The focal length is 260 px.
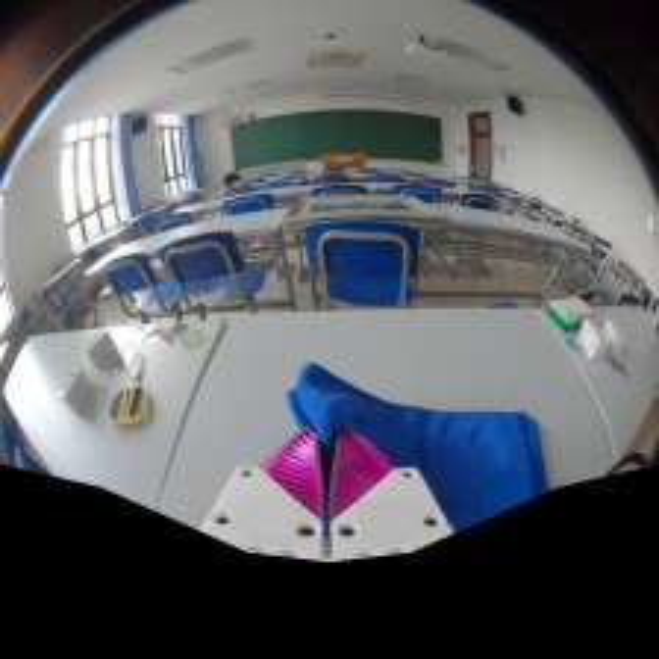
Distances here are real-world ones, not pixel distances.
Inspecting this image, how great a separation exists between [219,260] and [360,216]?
578 millimetres

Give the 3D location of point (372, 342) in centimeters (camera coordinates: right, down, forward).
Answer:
(6.1, 2.0, 36.8)

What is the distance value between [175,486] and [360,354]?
0.291 m

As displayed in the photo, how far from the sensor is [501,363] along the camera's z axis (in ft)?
1.020

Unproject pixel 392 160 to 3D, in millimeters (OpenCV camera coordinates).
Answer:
(1644, -4402, 5541)

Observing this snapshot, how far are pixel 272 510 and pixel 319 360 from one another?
27.5 centimetres

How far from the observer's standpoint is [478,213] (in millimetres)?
1089

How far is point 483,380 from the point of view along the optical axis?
0.292 metres

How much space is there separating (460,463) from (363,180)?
111.34 inches

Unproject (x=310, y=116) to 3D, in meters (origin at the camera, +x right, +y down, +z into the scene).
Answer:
(-0.490, -5.327, 4.763)

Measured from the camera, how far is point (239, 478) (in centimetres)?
8.6

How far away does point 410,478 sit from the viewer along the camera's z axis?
0.291ft

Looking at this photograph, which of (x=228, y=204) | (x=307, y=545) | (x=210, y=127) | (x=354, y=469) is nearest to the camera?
(x=307, y=545)

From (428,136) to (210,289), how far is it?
276.32 inches

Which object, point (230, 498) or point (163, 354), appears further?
point (163, 354)

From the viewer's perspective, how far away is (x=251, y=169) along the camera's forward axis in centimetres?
558.4

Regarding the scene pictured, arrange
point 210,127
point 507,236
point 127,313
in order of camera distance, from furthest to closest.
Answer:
point 210,127 > point 127,313 > point 507,236

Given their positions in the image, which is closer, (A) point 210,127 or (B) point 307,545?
(B) point 307,545

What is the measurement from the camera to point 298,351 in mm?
360

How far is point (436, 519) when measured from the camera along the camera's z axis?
0.206ft

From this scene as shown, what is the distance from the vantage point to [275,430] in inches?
10.24

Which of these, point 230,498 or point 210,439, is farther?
point 210,439

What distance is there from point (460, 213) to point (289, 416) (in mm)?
1227
